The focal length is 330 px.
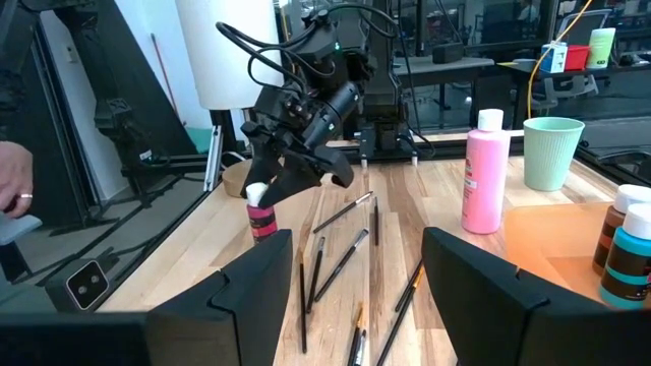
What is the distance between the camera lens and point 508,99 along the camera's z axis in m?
3.173

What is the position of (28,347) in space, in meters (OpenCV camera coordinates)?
(-0.033, 0.018, 0.035)

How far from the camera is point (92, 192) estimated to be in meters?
2.559

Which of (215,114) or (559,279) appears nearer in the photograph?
(559,279)

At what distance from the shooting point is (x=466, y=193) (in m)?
0.442

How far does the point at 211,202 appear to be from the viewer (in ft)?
2.033

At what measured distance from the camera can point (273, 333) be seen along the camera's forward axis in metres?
0.082

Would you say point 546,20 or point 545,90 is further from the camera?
point 546,20

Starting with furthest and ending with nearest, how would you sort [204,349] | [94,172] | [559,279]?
[94,172] → [559,279] → [204,349]

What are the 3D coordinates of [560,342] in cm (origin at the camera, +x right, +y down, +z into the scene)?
(3.6, 2.5, 5.1)

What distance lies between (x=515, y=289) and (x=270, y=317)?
54 mm

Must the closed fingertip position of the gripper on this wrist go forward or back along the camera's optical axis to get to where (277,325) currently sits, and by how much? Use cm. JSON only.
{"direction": "back", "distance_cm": 2.4}

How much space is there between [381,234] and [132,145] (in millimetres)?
649

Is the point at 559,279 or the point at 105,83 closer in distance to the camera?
the point at 559,279

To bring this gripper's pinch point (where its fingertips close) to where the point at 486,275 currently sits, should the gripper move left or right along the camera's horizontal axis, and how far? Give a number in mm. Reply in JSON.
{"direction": "right", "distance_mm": 23}

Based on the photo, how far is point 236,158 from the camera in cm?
73.6

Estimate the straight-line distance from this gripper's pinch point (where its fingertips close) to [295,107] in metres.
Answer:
0.292

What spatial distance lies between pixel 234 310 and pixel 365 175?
618 millimetres

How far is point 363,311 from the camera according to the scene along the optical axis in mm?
341

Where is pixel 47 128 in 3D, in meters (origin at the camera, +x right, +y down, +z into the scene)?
(-1.884, -0.361, 2.153)

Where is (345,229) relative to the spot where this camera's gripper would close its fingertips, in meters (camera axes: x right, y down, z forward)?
(0.009, 0.050, 0.380)

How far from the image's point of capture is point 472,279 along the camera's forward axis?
75 mm

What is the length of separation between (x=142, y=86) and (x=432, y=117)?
120.25 inches

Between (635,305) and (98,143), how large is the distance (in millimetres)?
3237

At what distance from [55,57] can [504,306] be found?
3152 mm

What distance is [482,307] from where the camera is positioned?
0.072 m

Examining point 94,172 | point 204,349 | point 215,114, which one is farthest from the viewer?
point 94,172
